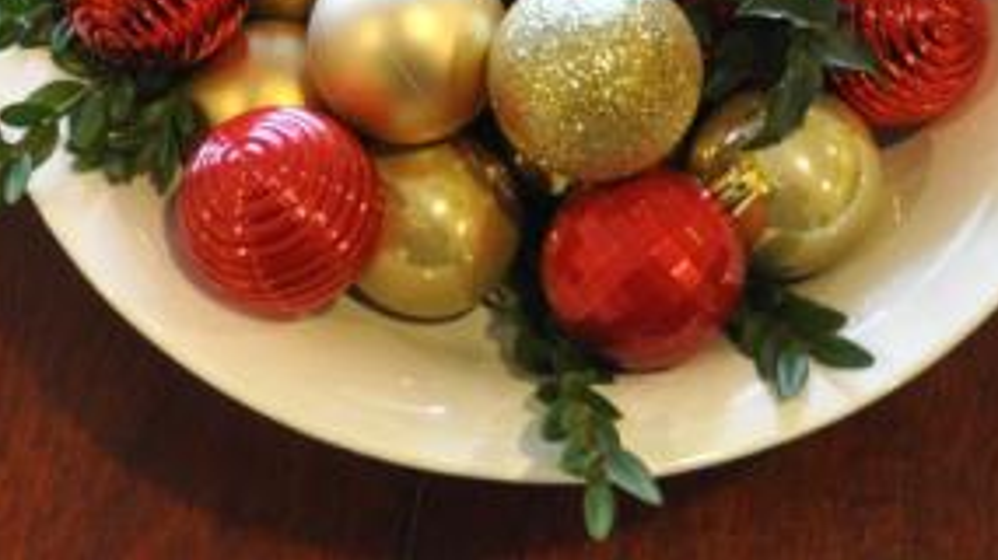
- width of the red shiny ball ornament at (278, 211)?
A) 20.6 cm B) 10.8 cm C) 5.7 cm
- C)
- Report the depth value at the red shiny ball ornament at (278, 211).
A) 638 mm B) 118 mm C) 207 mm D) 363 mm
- A)
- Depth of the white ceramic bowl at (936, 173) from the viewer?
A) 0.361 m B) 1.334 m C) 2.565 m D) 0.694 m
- D)
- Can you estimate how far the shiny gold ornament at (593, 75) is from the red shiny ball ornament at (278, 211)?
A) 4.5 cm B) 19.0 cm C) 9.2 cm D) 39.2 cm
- C)
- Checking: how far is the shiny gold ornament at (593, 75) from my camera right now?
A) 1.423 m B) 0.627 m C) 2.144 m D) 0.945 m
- B)
